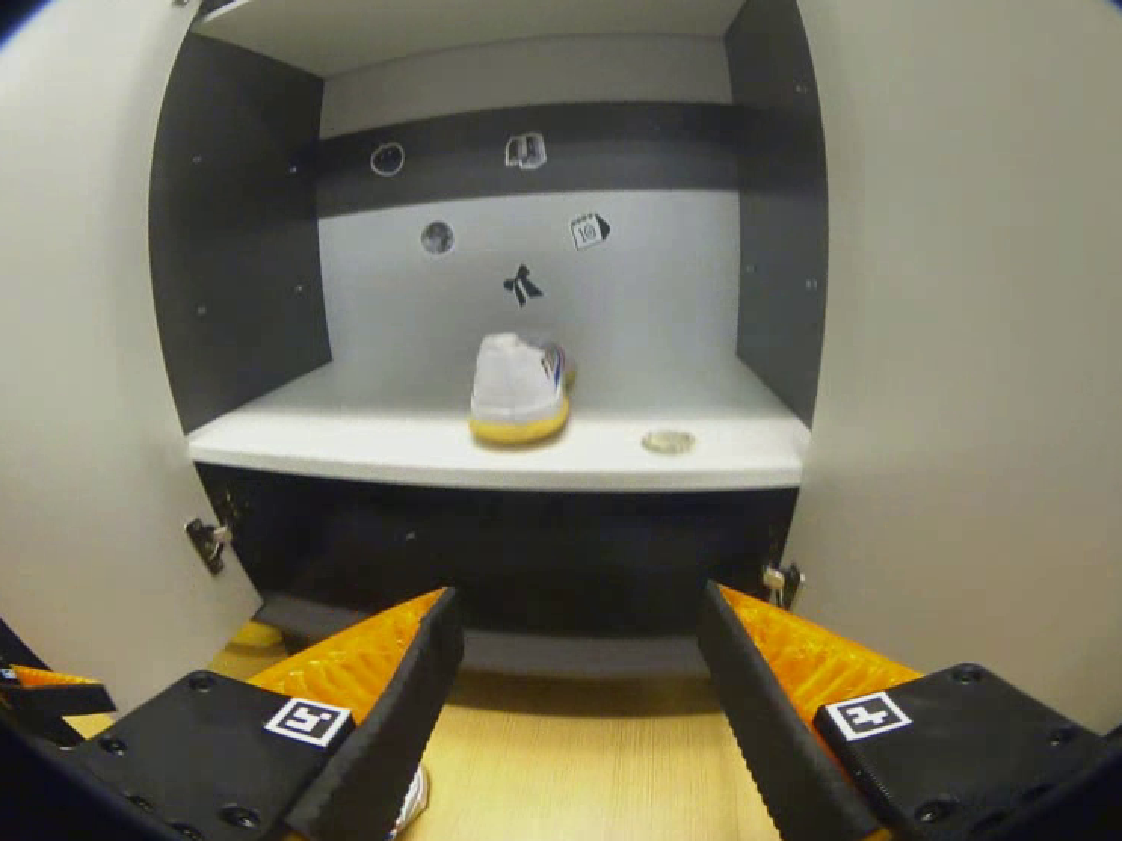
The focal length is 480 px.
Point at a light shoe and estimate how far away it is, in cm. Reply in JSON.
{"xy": [518, 408], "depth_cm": 26.4}
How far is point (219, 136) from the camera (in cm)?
28.2
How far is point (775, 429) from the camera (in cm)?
30.7
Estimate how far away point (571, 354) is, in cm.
53.2
